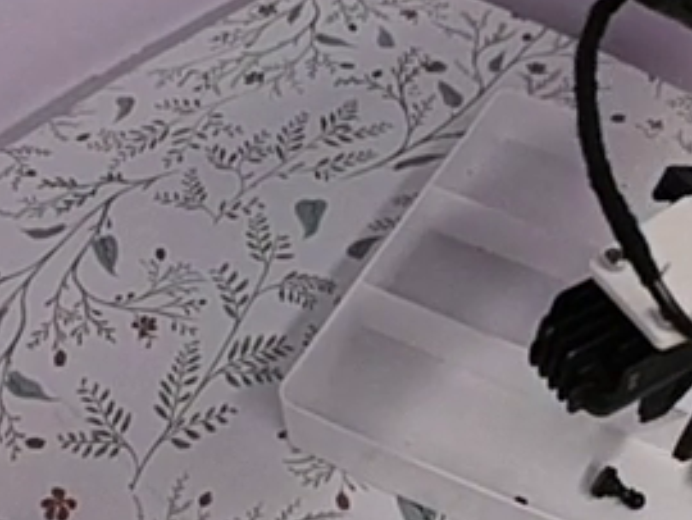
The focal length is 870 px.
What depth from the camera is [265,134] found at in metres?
0.55

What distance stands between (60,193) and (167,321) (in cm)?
12.8

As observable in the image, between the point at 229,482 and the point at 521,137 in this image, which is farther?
the point at 521,137

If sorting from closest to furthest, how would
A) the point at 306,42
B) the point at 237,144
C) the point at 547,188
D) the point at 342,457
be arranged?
the point at 342,457, the point at 547,188, the point at 237,144, the point at 306,42

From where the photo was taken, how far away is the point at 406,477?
0.37m

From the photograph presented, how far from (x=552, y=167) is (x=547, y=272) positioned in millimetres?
84

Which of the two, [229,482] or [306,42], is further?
[306,42]

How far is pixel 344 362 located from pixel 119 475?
121 mm

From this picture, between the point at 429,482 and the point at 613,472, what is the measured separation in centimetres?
8.5

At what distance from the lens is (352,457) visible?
373mm

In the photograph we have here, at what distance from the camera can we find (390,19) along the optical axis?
65.2cm

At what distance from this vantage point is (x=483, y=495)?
1.145 ft

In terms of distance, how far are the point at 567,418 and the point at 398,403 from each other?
0.08m

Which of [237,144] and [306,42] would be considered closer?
[237,144]

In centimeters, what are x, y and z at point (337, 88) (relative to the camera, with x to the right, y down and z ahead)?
(-0.7, -11.6, 58.7)

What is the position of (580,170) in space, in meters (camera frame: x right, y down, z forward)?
(0.143, -0.056, 0.520)

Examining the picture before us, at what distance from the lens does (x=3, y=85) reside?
0.56 meters

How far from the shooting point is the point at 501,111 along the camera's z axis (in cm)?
53.7

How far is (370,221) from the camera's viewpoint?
1.635 feet

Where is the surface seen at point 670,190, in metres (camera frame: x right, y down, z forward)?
(0.115, -0.025, 0.295)

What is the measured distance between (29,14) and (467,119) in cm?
30.3

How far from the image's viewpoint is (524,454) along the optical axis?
0.39 meters

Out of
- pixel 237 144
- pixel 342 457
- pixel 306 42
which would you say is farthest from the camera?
pixel 306 42
